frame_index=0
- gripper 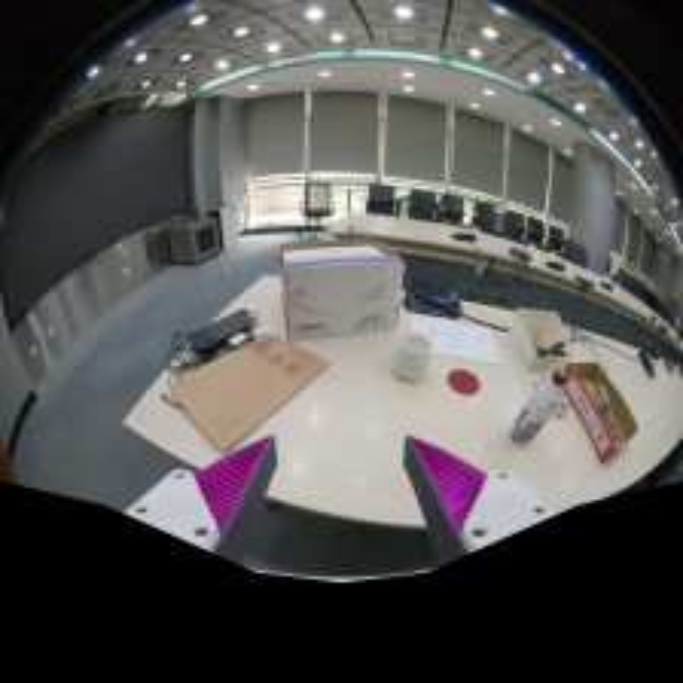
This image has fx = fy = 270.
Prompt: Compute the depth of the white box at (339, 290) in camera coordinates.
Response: 26.3 inches

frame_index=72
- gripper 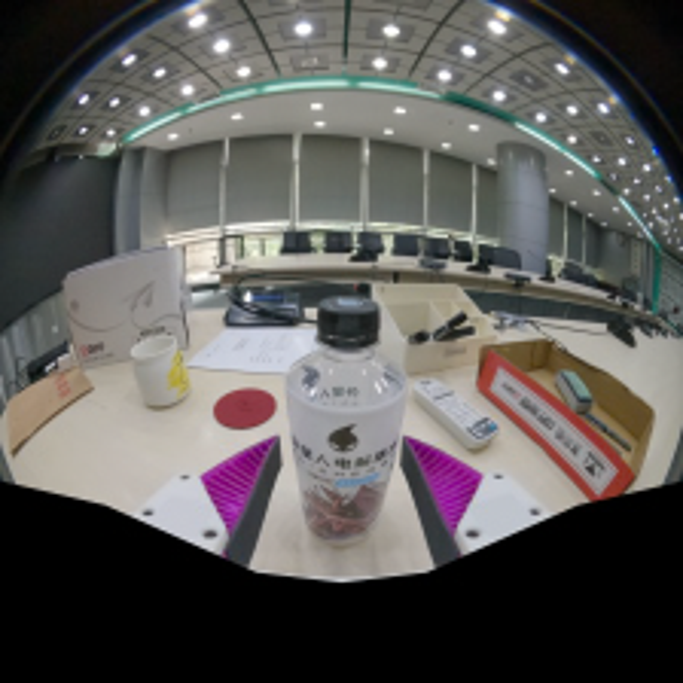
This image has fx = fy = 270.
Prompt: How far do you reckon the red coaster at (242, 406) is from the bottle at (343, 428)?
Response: 10.6 inches

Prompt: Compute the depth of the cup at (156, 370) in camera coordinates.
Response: 11.7 inches

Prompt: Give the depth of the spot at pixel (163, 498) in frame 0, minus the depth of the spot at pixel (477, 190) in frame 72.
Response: -199.4 inches

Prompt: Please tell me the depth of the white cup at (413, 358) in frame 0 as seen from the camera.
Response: 22.8 inches

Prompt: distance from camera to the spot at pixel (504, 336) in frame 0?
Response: 31.3 inches

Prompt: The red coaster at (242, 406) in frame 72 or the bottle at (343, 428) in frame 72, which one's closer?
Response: the bottle

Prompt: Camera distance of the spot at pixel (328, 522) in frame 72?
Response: 6.0 inches

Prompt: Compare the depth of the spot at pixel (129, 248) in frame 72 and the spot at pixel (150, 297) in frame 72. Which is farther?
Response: the spot at pixel (129, 248) in frame 72

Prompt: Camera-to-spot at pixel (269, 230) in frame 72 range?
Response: 181.7 inches

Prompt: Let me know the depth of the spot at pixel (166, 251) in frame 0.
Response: 127.1 inches

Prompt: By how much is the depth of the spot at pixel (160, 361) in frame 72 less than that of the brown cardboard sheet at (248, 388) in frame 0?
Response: 10.9 inches

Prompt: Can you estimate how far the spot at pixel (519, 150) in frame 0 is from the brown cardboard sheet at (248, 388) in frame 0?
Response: 262.9 inches

